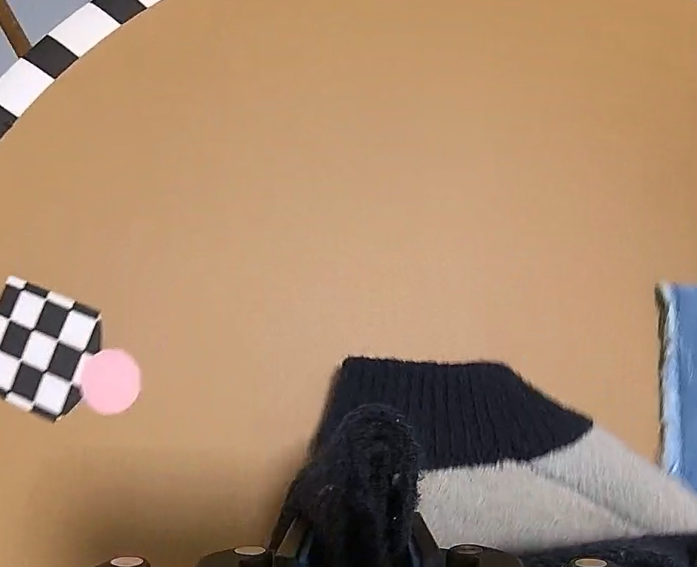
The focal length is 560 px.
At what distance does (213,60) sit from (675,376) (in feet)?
0.945

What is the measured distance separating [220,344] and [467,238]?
122 millimetres

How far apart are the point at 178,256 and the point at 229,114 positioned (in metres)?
0.077

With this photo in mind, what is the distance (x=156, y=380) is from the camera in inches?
9.01

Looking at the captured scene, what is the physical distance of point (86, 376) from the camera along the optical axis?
22.3 centimetres

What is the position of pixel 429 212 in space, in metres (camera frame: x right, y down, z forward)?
(0.038, -0.034, 0.262)

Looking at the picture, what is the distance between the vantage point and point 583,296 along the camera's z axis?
10.17 inches

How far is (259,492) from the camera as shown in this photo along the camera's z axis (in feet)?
0.732

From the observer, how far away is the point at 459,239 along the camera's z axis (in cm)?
26.0

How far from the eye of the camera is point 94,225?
0.240 metres

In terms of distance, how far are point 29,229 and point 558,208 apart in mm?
258

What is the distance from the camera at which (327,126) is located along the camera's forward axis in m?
0.269

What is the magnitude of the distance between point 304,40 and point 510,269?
16.2 cm

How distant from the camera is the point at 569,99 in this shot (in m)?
0.299

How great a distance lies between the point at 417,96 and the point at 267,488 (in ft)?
0.673

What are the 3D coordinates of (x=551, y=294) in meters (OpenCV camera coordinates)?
(0.096, 0.003, 0.256)

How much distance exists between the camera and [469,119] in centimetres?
28.2

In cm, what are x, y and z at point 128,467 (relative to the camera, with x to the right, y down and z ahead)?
(-9.5, 7.5, 21.8)
